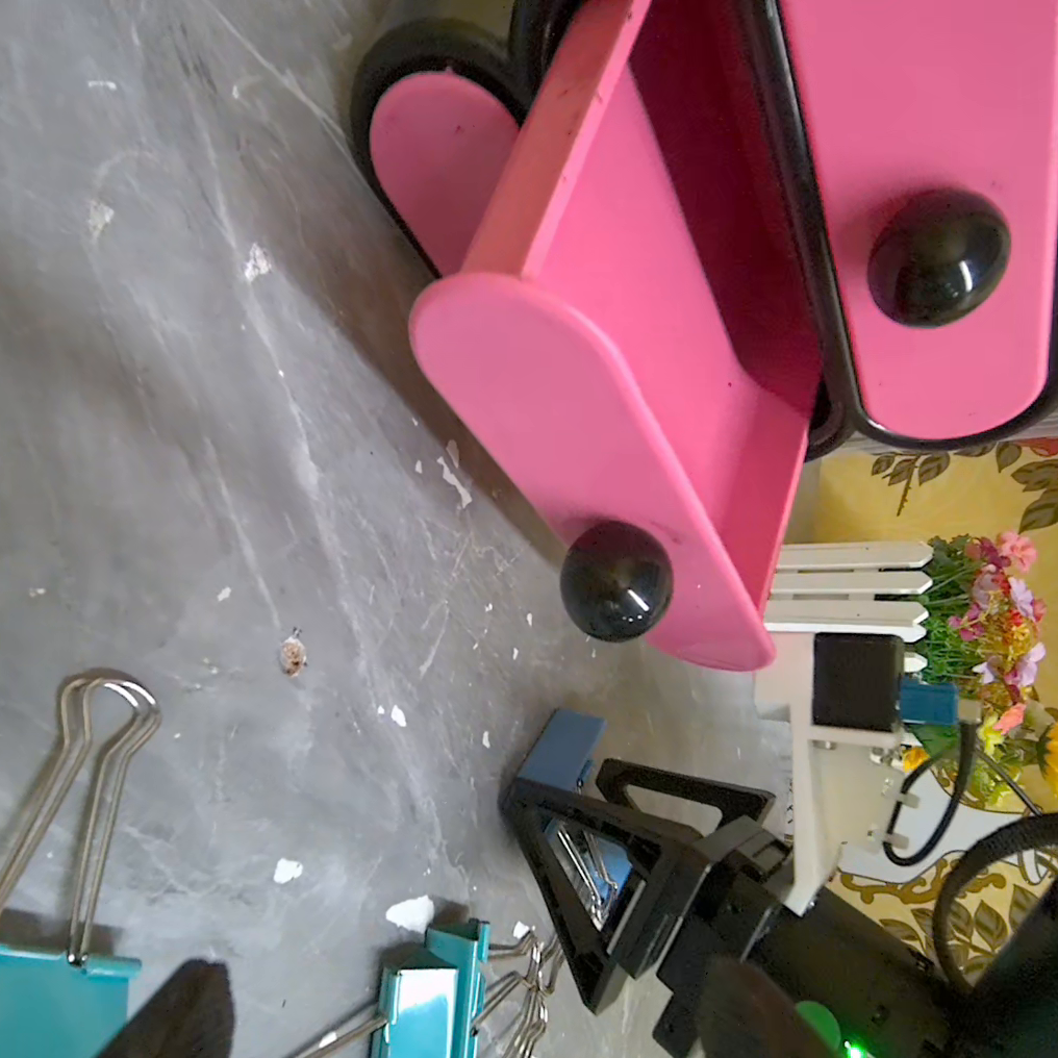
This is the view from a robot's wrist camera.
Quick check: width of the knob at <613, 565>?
~30 mm
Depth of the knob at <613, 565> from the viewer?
~181 mm
